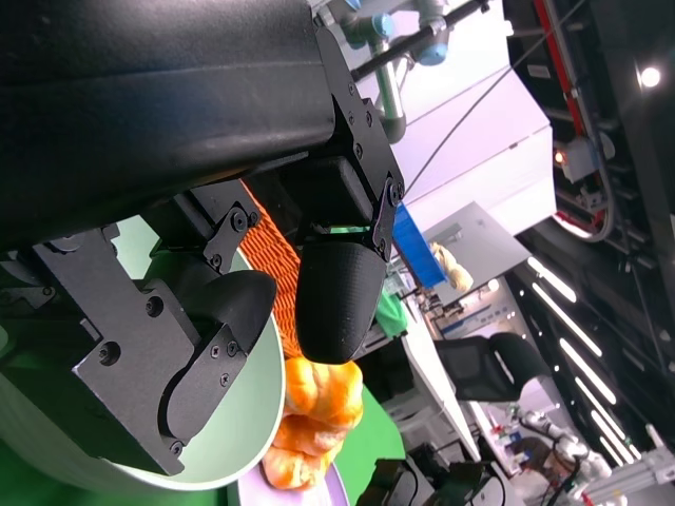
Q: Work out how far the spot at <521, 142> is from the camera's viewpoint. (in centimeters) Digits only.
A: 201
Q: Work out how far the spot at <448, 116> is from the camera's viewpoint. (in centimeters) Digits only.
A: 216
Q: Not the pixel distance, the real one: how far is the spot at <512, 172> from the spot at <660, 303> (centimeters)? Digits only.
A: 280
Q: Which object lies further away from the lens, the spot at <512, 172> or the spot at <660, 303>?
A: spot at <660, 303>
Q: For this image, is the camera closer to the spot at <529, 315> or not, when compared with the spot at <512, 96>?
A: no
